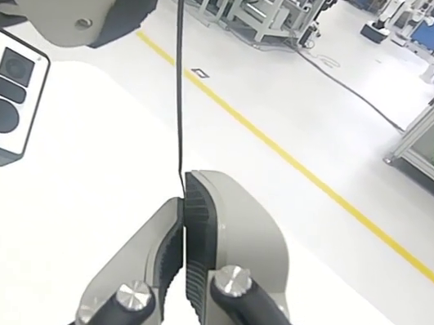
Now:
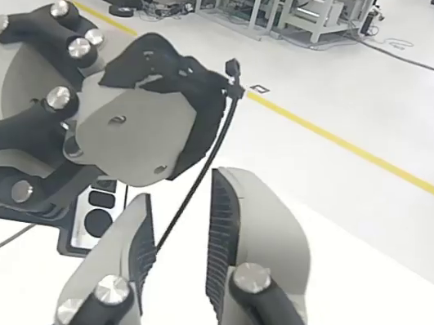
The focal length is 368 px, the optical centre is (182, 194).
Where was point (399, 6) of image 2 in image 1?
[334, 28]
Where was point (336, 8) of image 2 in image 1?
[282, 13]
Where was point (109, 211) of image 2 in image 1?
[17, 106]
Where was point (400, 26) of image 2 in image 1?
[332, 46]
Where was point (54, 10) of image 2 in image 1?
out of view
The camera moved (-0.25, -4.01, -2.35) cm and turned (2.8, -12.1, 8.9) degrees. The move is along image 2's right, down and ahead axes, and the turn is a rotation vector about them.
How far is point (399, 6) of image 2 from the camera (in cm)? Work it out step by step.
Same point in image 1: (334, 28)
Lens distortion: small
Without the rotation = (334, 28) rotated by (-2.8, 12.1, -8.9) degrees = (400, 3)
Parallax in y = 3 - 6 = -3 px, too small to triangulate
Depth by eye ≈ 532.6 cm
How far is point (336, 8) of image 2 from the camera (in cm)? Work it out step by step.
Same point in image 1: (282, 13)
Lens distortion: small
Without the rotation = (282, 13) rotated by (-2.8, 12.1, -8.9) degrees = (337, 2)
Parallax in y = 2 - 8 = -6 px, too small to triangulate
Depth by eye ≈ 382.3 cm
